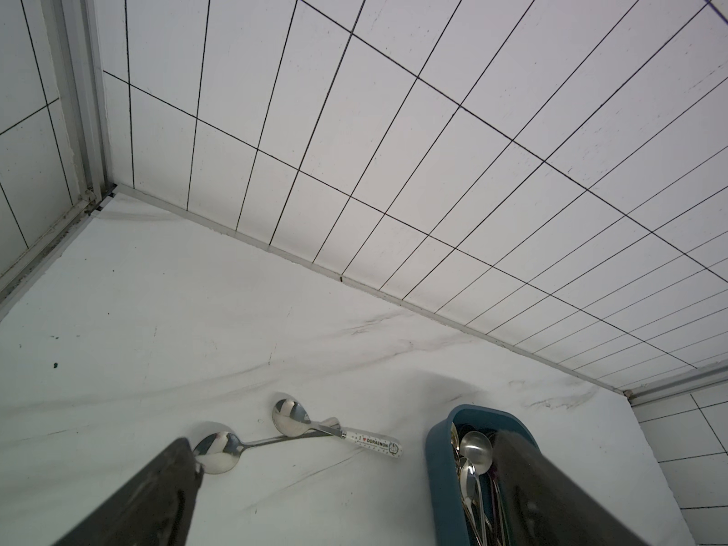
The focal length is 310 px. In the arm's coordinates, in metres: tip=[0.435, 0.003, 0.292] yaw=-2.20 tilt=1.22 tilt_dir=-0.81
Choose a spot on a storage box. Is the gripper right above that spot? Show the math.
Storage box: at (438, 473)
Going straight down, the gripper lands at: (205, 520)
Offset right in the picture: about 0.256 m
Offset up in the picture: about 0.048 m
Picture right, in the arm's axes = (cos(yaw), sin(yaw)) = (cos(-2.20), sin(-2.20)) = (-0.589, -0.808)
Picture up, in the arm's axes = (-sin(yaw), cos(yaw)) = (0.808, -0.589)
Move = offset right * picture right + offset up * picture up = 0.256 * (-0.589, -0.808) + 0.048 * (0.808, -0.589) = (-0.112, -0.235) m
Target = tip + move = (0.435, 0.003) + (-0.112, -0.235) = (0.323, -0.232) m
Distance to move = sqrt((-0.112)^2 + (-0.235)^2) = 0.260 m
Lined up (within 0.02 m)? 0.260 >= 0.02, so no
